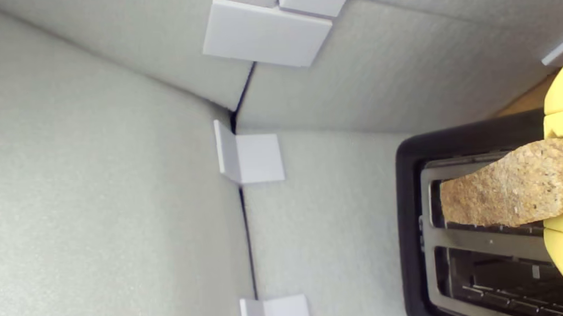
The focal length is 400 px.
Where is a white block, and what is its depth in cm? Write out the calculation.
Pixel: (261, 34)
Edge pixels: (207, 26), (321, 43)
Span in pixels = √((321 - 207)² + (43 - 26)²) = 115 px
True span ≈ 12.4 cm
Depth = focal length × true span / span in pixels = 400 × 12.4 / 115 = 43.1 cm
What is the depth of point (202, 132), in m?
0.521
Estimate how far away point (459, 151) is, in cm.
43.8
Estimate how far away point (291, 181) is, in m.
0.606
